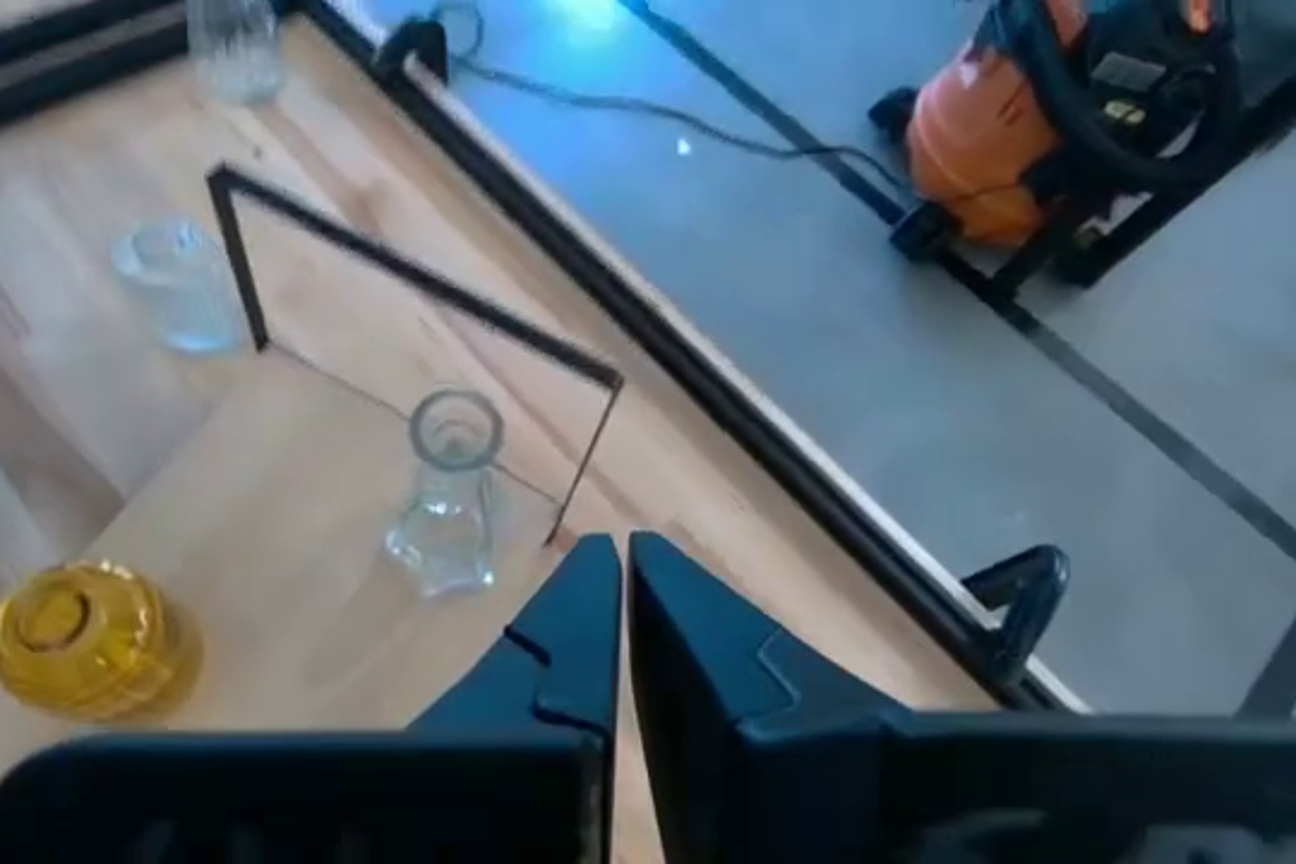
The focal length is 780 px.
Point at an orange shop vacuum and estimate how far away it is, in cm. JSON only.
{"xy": [1078, 111], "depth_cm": 141.2}
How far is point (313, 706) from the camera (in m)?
0.369
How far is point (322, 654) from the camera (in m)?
0.380
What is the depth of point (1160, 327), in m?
1.821
